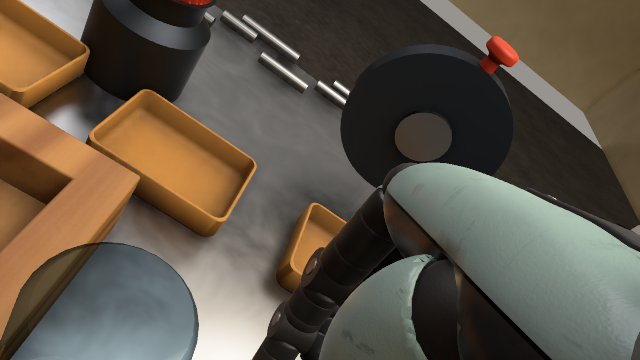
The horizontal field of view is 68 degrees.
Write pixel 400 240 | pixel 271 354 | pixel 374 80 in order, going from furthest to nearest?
pixel 374 80
pixel 271 354
pixel 400 240

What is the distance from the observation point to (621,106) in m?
5.889

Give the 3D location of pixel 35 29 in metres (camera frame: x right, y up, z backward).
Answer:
(-0.242, 0.128, -0.401)

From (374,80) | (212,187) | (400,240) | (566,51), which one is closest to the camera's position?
(400,240)

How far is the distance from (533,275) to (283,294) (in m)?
0.337

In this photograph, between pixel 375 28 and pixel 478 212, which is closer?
pixel 478 212

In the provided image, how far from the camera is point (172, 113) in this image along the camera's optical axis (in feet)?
1.381

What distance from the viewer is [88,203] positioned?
0.897ft

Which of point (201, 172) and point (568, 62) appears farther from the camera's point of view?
point (568, 62)

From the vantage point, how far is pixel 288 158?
51.2 centimetres

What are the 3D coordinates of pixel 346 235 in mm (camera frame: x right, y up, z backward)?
(9, -18, -152)

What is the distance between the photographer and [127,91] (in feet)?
1.376

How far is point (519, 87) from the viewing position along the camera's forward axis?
529.0 centimetres

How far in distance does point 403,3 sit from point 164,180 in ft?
15.637

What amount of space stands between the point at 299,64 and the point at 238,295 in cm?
238.3

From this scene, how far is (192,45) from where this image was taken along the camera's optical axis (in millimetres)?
411

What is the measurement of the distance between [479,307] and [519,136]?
442.9 cm

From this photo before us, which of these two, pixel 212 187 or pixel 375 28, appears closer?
pixel 212 187

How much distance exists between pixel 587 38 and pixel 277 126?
6.663 metres

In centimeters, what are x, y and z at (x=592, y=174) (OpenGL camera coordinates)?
(273.7, 5.5, -473.3)

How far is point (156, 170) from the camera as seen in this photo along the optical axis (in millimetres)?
393

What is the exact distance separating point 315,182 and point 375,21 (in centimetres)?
362.1

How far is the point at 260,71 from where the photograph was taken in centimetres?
59.2
